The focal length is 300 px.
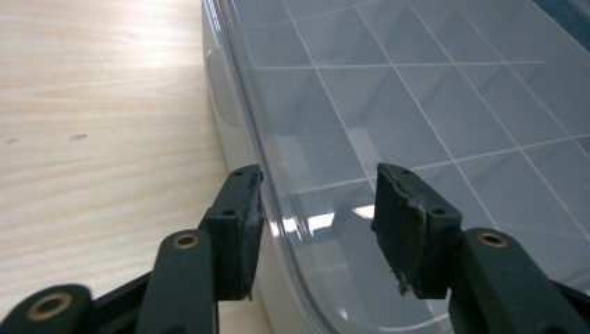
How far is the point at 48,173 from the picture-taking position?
0.559 feet

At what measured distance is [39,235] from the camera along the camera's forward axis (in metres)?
0.154

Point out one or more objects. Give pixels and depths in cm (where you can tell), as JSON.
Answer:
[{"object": "clear plastic compartment box", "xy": [419, 105]}, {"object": "pale wooden table", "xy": [98, 117], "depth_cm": 19.6}]

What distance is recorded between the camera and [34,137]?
0.586 feet

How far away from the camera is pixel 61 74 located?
0.205 metres

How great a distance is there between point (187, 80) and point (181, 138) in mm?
55

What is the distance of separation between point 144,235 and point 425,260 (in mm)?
150

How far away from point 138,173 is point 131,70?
0.088 m

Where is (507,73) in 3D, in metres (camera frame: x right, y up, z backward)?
(0.177, 0.079, -0.250)

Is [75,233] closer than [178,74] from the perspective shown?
Yes

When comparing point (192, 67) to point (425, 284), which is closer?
point (425, 284)

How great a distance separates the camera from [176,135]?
205 millimetres

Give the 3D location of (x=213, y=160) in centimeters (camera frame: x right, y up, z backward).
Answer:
(-5.5, 0.4, -20.3)

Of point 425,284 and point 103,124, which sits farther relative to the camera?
point 103,124

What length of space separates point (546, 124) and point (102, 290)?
1.042 feet

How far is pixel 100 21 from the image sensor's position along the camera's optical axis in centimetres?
23.8

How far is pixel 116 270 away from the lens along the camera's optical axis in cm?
15.5

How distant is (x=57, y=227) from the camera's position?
158 millimetres
